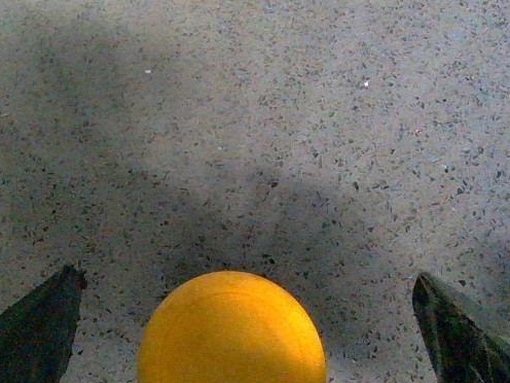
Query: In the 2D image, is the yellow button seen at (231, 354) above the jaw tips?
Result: No.
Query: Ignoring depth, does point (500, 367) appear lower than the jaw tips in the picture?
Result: Yes.
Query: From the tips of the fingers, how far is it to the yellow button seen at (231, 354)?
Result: 1.1 in.
